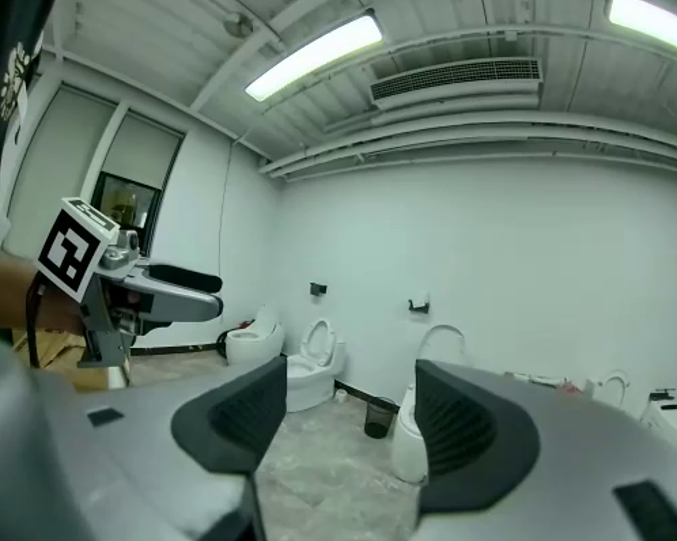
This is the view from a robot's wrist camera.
Query: How far from the camera would you say the spot at column 336, row 264 is? In centimetres, please. Roughly is fine.
Result: 234 cm.
Query: Does the gap between the lens and the spot at column 333, row 123 exceed 140 cm?
Result: Yes.
Query: depth of the spot at column 314, row 155
In centimetres, please. Roughly is fine.
Result: 225 cm.
Query: From the camera's viewpoint, is the spot at column 223, row 136 closer in than the spot at column 257, row 192?
Result: Yes.
Query: What's the camera's distance to the spot at column 326, row 177? In centimetres, please. Roughly is fine.
Result: 258 cm.
Query: What's the camera depth reading for the spot at column 382, row 123? In centimetres, please. Roughly is fine.
Result: 156 cm.
